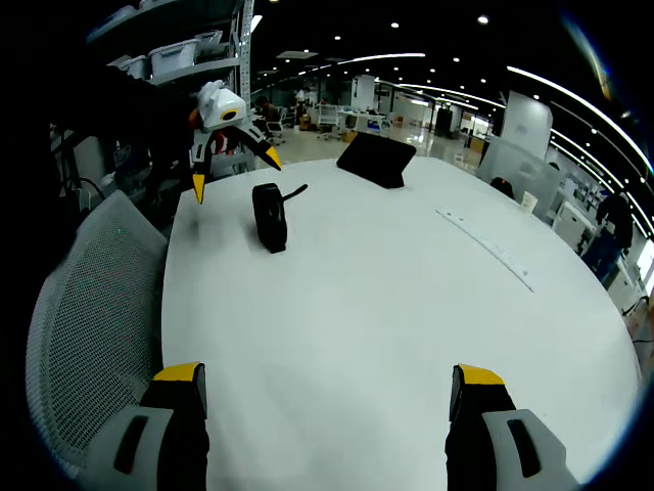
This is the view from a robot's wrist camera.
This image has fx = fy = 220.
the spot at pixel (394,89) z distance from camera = 439.4 centimeters
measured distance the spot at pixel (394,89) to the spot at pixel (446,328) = 653.8 centimeters
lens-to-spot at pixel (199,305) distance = 24.5 centimeters
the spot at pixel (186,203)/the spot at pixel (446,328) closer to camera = the spot at pixel (446,328)
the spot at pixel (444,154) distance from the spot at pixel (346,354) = 383.8 centimeters
